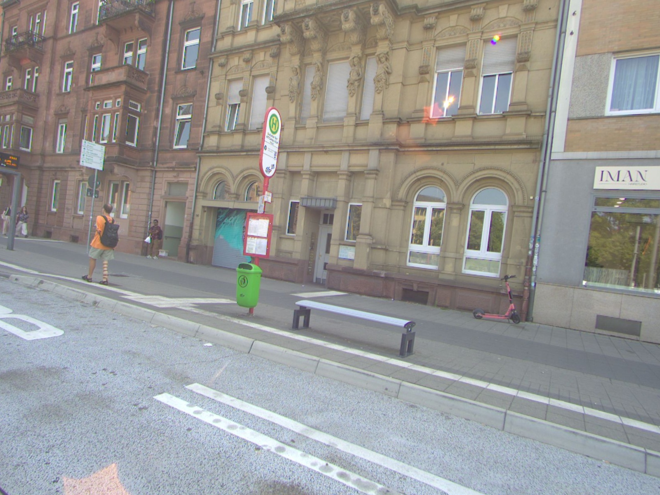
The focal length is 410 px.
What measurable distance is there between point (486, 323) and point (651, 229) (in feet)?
30.0

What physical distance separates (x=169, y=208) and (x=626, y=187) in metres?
17.7

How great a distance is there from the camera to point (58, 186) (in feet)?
80.9

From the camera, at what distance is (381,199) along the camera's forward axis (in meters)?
13.5

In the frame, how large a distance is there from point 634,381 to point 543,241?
232 inches

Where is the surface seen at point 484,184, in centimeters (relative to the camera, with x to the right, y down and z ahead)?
(464, -182, 1254)

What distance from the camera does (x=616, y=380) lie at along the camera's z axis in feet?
19.9

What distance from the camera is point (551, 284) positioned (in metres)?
11.2

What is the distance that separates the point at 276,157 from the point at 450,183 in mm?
7140

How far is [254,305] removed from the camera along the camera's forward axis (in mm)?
6905

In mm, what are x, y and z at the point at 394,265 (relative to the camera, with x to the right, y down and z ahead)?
(2084, 569, 13352)

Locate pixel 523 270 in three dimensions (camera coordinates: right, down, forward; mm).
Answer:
(5390, 622, 11651)

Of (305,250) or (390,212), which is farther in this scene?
(305,250)

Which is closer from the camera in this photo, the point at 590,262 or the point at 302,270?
the point at 590,262

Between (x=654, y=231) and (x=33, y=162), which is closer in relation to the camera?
(x=654, y=231)

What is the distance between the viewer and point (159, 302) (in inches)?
288

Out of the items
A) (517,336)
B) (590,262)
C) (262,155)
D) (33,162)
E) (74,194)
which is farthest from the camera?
(33,162)

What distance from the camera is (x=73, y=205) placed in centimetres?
2309

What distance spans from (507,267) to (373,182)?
4768 millimetres

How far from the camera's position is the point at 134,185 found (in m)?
19.8

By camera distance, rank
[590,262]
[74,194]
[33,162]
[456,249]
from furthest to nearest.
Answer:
[33,162] > [74,194] > [456,249] > [590,262]

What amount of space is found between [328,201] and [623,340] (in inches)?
349

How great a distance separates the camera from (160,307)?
6.79m
